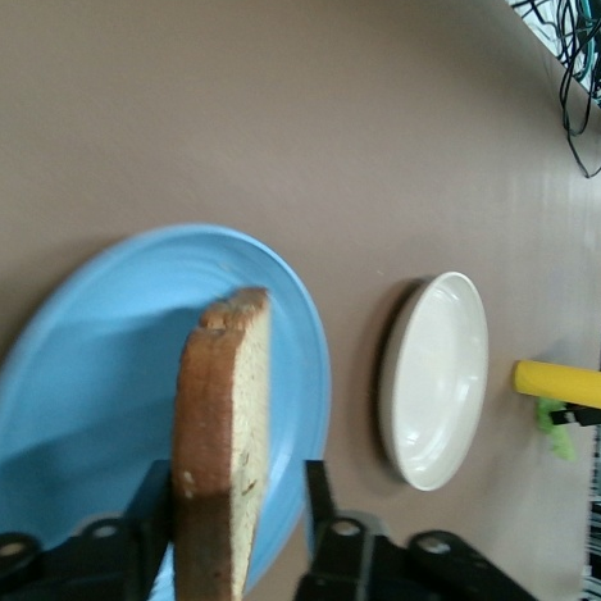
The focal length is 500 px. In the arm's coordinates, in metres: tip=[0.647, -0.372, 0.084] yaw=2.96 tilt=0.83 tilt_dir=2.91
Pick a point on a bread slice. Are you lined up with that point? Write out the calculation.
Bread slice: at (222, 401)
Going straight down, the gripper lands at: (108, 425)
Gap right in the image ≈ -0.019 m (measured parallel to the ground, though from here the point appears right of the landing spot)
Gap up in the image ≈ 0.038 m
Image right, in the arm's axes = (cos(yaw), sin(yaw)) = (cos(2.96), sin(2.96)) = (-0.984, 0.181)
Image up, in the arm's axes = (-sin(yaw), cos(yaw)) = (-0.181, -0.984)
Move = gap right · image right + gap up · image up = -0.019 · (-0.984, 0.181) + 0.038 · (-0.181, -0.984) = (0.012, -0.041) m
Goal = tip + move = (0.647, -0.372) + (0.012, -0.041) = (0.659, -0.413) m
Distance to move = √(0.012² + (-0.041)²) = 0.043 m
Lined up (within 0.02 m)? 0.043 ≥ 0.02, so no
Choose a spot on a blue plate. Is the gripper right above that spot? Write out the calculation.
Blue plate: at (77, 422)
Going straight down, the gripper lands at: (108, 425)
Gap right in the image ≈ -0.014 m
Gap up in the image ≈ 0.006 m
Image right, in the arm's axes = (cos(yaw), sin(yaw)) = (cos(2.96), sin(2.96)) = (-0.984, 0.181)
Image up, in the arm's axes = (-sin(yaw), cos(yaw)) = (-0.181, -0.984)
Move = gap right · image right + gap up · image up = -0.014 · (-0.984, 0.181) + 0.006 · (-0.181, -0.984) = (0.013, -0.008) m
Goal = tip + move = (0.647, -0.372) + (0.013, -0.008) = (0.660, -0.380) m
Distance to move = √(0.013² + (-0.008)²) = 0.015 m
Lined up (within 0.02 m)? 0.015 < 0.02, so yes
